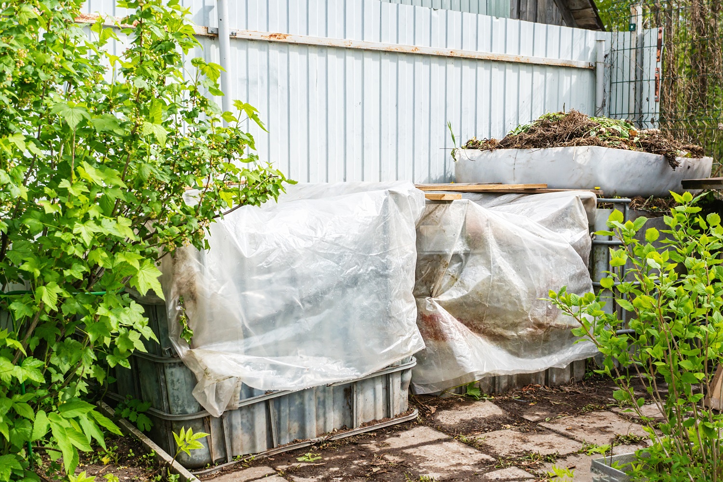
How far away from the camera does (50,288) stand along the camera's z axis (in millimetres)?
2289

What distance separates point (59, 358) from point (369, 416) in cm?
193

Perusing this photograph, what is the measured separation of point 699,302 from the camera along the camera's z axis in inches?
104

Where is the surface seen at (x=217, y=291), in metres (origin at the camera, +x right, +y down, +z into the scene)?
(-0.70, 0.25, 3.14)

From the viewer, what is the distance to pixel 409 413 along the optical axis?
4074mm

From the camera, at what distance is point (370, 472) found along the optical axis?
3.31m

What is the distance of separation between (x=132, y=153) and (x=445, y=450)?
230 centimetres

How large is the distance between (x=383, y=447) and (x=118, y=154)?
2129 millimetres

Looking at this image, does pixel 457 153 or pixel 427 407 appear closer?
pixel 427 407

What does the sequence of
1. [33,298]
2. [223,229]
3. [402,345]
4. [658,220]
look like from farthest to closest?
[658,220] > [402,345] > [223,229] > [33,298]

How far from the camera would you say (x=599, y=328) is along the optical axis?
248 cm

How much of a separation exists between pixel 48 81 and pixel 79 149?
29 centimetres

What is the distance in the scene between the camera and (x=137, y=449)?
3.37 m

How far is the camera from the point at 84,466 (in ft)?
10.5

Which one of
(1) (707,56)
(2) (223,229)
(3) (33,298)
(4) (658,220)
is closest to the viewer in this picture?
(3) (33,298)

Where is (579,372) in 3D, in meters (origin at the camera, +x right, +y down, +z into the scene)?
(1.67, 1.00, 4.94)

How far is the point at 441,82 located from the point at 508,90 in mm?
813

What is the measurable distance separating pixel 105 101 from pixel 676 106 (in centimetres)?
621

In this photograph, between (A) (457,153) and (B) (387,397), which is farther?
(A) (457,153)

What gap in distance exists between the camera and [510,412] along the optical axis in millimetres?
4250

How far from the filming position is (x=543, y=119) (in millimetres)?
5715

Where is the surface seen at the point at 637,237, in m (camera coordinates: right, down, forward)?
(2.18, -0.03, 5.10)

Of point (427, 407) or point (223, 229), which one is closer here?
point (223, 229)
